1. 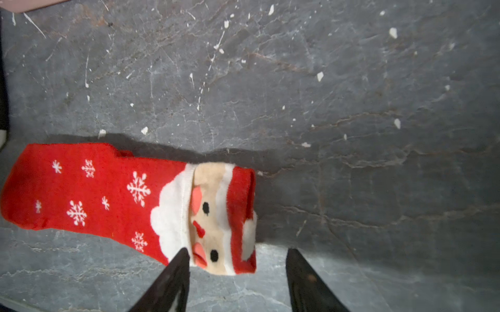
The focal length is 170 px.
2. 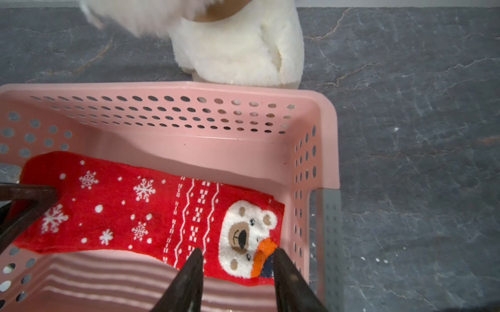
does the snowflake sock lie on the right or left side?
left
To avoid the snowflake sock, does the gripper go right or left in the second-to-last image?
right
